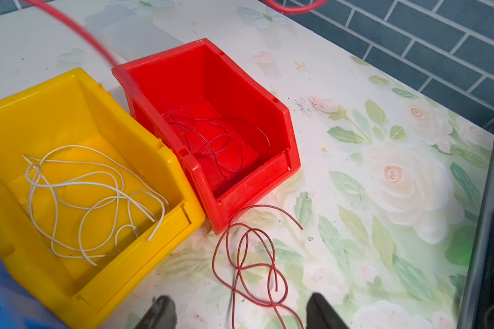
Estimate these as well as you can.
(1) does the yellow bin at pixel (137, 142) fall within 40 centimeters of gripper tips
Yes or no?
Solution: yes
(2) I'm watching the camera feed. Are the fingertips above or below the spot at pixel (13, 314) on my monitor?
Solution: above
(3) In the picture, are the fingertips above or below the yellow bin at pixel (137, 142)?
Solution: below
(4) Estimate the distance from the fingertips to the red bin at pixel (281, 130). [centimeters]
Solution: around 19 centimeters
